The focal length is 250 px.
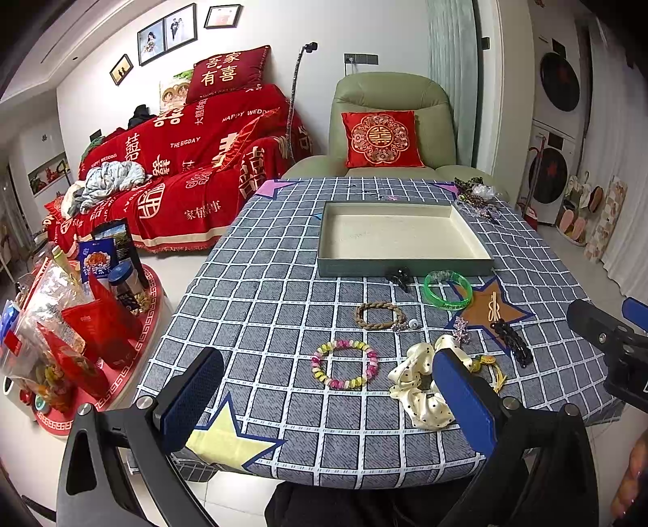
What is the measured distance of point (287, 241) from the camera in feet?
1.540

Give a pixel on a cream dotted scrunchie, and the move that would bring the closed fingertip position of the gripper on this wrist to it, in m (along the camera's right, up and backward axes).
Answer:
(417, 389), offset (0.091, -0.077, -0.089)

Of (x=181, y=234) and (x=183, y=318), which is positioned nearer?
(x=183, y=318)

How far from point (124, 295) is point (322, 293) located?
2.001 feet

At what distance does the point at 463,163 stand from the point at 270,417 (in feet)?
5.448

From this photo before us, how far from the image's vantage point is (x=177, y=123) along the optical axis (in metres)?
1.439

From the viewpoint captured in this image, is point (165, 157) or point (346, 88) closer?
point (346, 88)

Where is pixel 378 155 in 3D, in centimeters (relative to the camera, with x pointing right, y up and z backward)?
(26.4, 63.1, -116.2)

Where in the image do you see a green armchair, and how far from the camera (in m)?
(398,91), 1.166 m

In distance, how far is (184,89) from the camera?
1.356 meters

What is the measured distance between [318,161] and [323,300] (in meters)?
0.940

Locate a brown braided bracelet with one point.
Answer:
[380, 315]

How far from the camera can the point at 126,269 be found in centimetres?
54.0

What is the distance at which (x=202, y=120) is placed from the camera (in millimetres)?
1433

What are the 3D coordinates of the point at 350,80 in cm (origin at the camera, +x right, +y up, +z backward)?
(15.3, 125.2, -122.3)

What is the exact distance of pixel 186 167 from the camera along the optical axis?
60.92 inches

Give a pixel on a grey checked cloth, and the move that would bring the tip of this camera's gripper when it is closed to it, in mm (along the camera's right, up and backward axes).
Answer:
(259,292), offset (-100, 12, -235)

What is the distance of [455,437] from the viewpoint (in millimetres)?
189

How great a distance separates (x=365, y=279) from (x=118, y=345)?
612mm

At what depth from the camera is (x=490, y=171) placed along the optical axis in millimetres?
1163

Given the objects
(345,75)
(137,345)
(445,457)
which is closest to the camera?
(445,457)

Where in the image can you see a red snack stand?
[150,323]

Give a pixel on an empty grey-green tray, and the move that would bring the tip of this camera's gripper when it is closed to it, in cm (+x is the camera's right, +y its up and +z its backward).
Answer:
[405, 268], offset (11.8, 4.9, -23.0)
